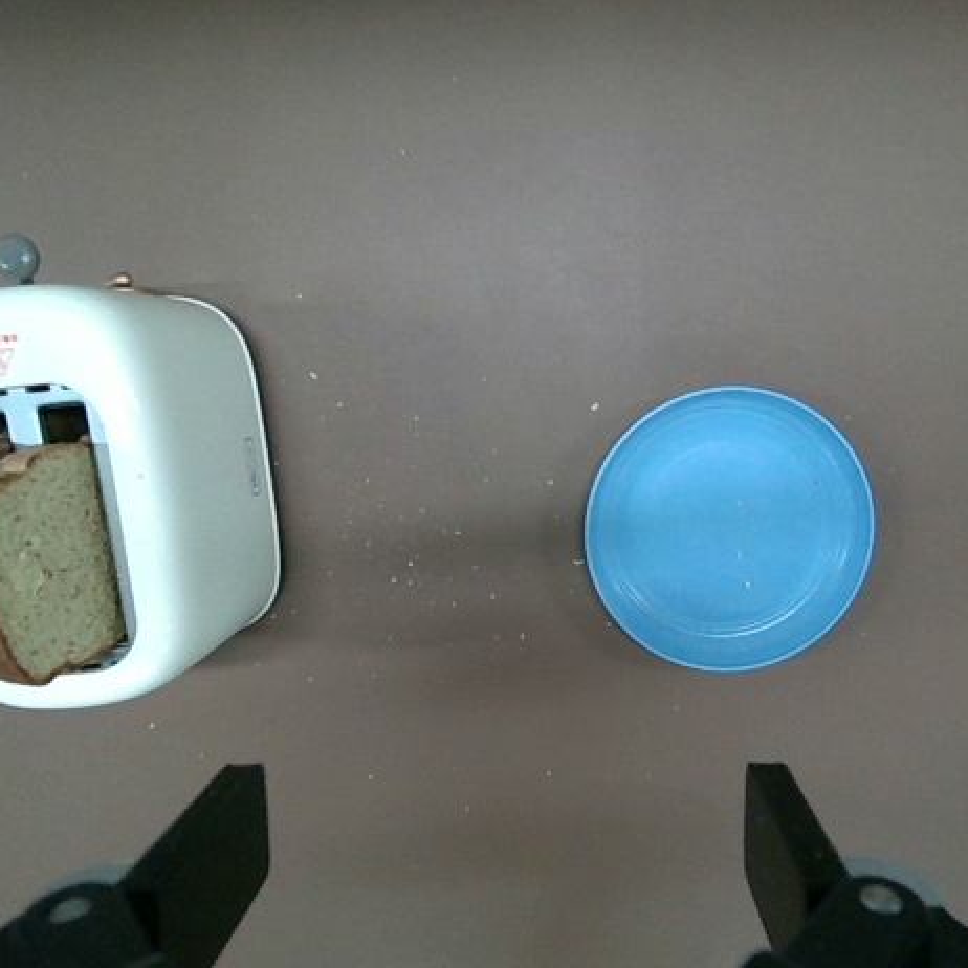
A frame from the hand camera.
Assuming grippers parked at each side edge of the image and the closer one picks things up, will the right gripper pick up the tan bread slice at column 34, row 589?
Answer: no
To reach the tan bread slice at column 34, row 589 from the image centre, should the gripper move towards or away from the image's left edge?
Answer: towards
